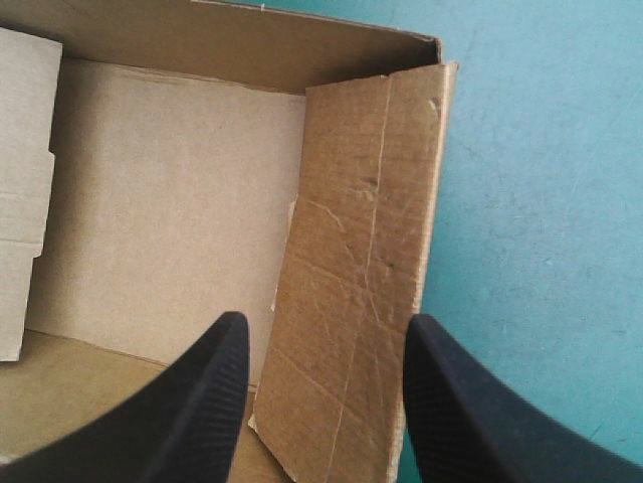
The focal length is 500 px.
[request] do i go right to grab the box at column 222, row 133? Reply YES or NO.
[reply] NO
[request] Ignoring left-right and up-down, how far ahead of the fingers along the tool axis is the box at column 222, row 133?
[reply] 191 millimetres
